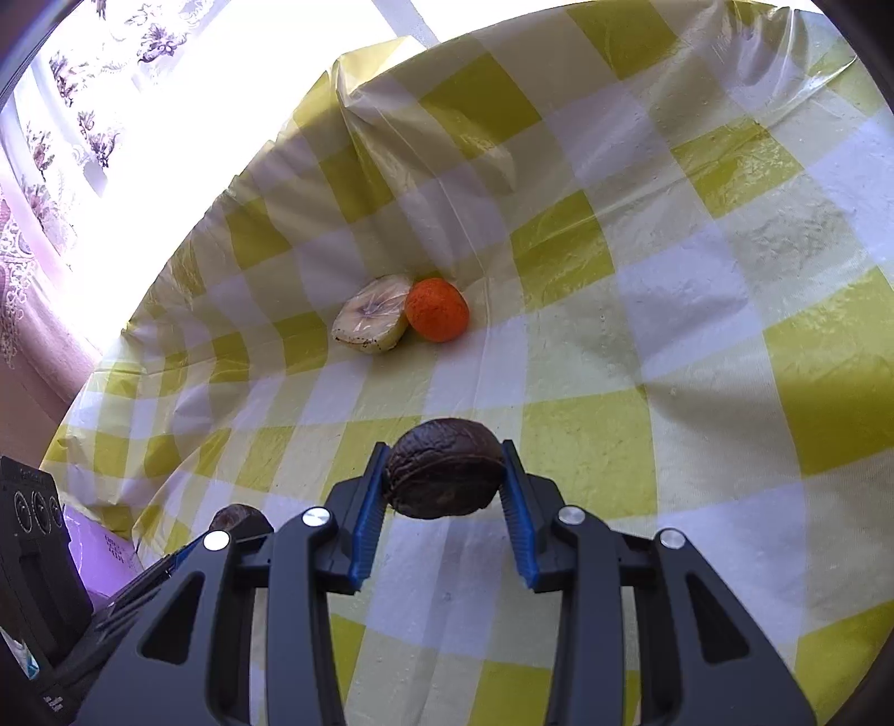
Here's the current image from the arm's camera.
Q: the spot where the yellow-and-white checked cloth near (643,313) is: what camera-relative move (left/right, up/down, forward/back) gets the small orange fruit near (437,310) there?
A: 92 mm right / 9 mm down / 62 mm back
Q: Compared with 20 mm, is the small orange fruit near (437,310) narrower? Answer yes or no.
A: no
